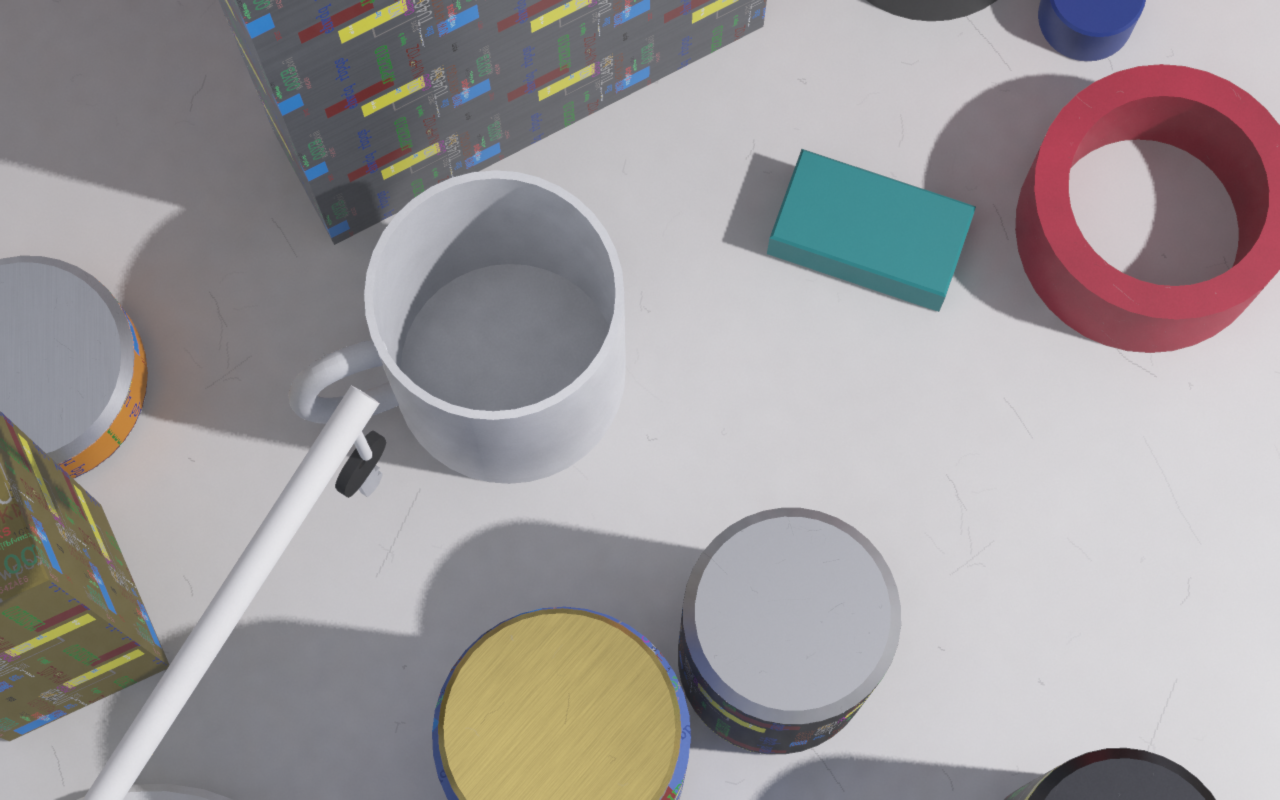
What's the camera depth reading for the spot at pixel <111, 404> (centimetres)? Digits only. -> 90.3
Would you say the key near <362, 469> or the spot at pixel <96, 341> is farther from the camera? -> spot at pixel <96, 341>
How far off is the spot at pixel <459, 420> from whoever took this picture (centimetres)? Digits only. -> 83.7
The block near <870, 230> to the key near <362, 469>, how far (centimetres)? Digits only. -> 29.9
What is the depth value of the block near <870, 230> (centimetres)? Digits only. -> 93.2
